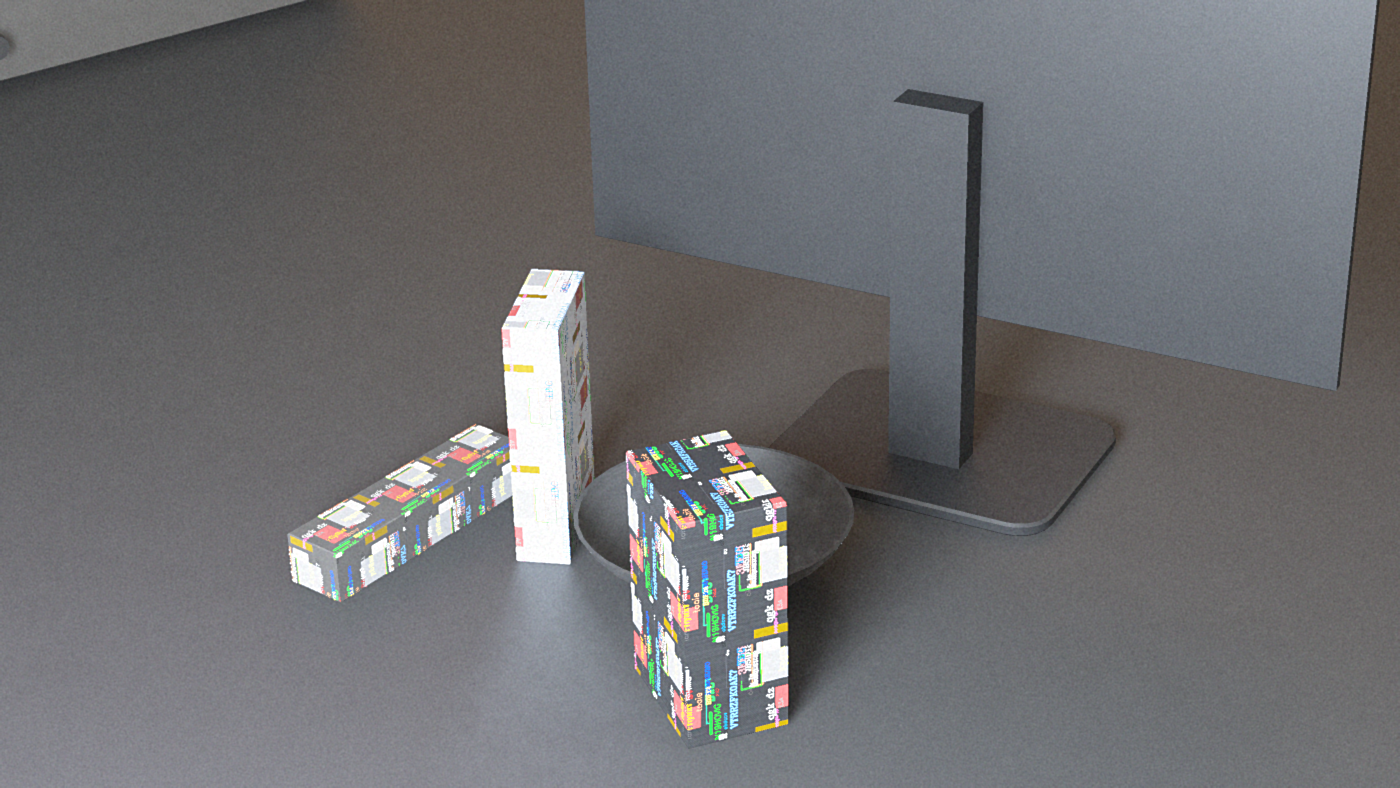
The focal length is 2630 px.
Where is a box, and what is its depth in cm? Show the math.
Pixel: (402, 514)
Opposite edges: (383, 478), (424, 550)
Apparent size = sqrt((424 - 383)^2 + (550 - 478)^2) = 83 px
Real size: about 5.8 cm
Depth = focal length * real size / apparent size = 2630 * 5.8 / 83 = 183.8 cm
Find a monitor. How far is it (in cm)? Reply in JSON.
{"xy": [998, 199], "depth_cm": 178.6}
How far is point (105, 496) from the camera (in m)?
1.88
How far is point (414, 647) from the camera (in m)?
1.70
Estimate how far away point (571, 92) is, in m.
2.54
